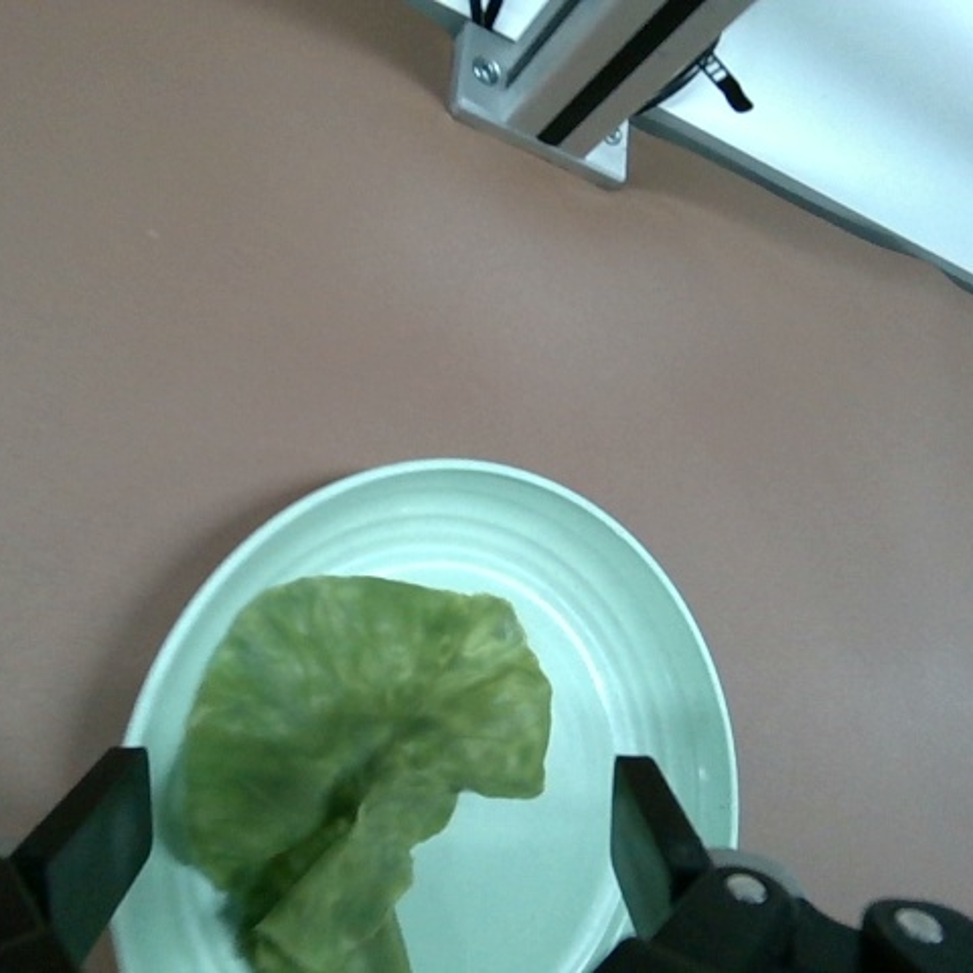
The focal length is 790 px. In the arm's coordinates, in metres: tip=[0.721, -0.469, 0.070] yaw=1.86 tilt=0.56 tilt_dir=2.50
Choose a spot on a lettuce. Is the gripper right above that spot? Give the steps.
Lettuce: at (359, 700)
Spot straight below the gripper: (320, 773)
Error right in the image ≈ 0.010 m
Error up in the image ≈ 0.018 m
Image right, in the arm's axes = (cos(yaw), sin(yaw)) = (cos(1.86), sin(1.86)) = (-0.285, 0.958)
Image up, in the arm's axes = (-sin(yaw), cos(yaw)) = (-0.958, -0.285)
Move = error right · image right + error up · image up = 0.010 · (-0.285, 0.958) + 0.018 · (-0.958, -0.285) = (-0.020, 0.004) m
Goal = tip + move = (0.721, -0.469) + (-0.020, 0.004) = (0.701, -0.465) m
Distance to move = √((-0.020)² + 0.004²) = 0.02040 m
Lined up (within 0.02 m)? 0.02040 ≥ 0.02, so no
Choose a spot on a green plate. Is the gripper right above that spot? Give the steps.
Green plate: at (513, 892)
Spot straight below the gripper: (320, 773)
Error right in the image ≈ 0.072 m
Error up in the image ≈ -0.042 m
Image right, in the arm's axes = (cos(yaw), sin(yaw)) = (cos(1.86), sin(1.86)) = (-0.285, 0.958)
Image up, in the arm's axes = (-sin(yaw), cos(yaw)) = (-0.958, -0.285)
Move = error right · image right + error up · image up = 0.072 · (-0.285, 0.958) + (-0.042) · (-0.958, -0.285) = (0.020, 0.081) m
Goal = tip + move = (0.721, -0.469) + (0.020, 0.081) = (0.741, -0.388) m
Distance to move = √(0.020² + 0.081²) = 0.083 m
Lined up (within 0.02 m)? 0.083 ≥ 0.02, so no
